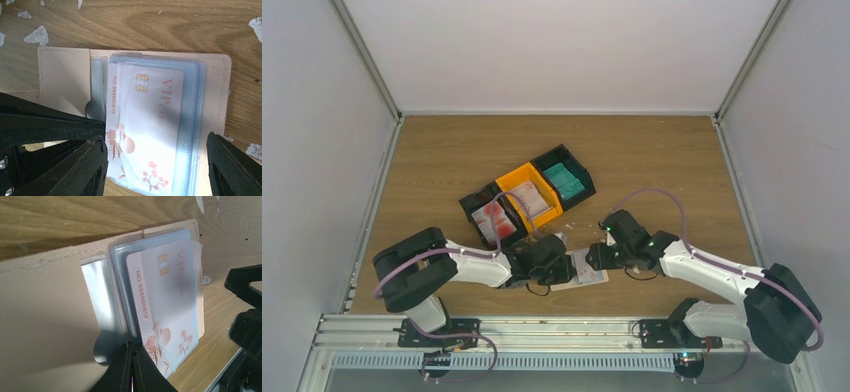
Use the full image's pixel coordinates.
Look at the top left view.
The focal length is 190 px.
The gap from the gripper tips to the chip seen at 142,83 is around 4.4 cm.
